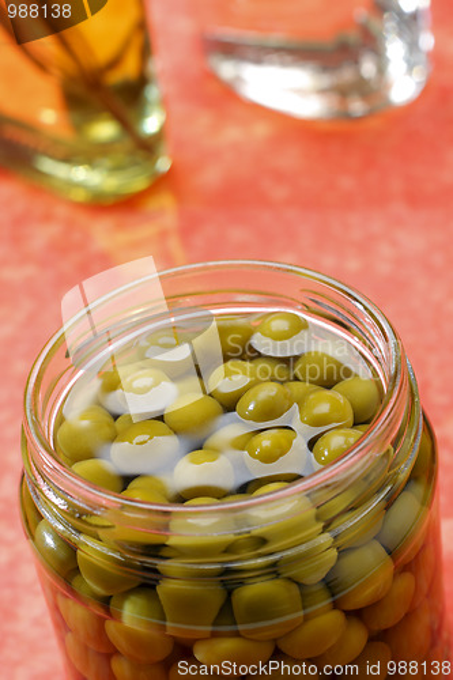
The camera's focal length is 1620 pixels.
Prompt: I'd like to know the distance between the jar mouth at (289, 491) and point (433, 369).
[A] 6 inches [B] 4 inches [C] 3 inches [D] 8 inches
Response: A

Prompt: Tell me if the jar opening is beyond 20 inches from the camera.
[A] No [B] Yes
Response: A

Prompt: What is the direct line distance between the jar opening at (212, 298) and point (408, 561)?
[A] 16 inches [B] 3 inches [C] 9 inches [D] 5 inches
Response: B

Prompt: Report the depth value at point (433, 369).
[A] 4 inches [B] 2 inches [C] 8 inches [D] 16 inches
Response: D

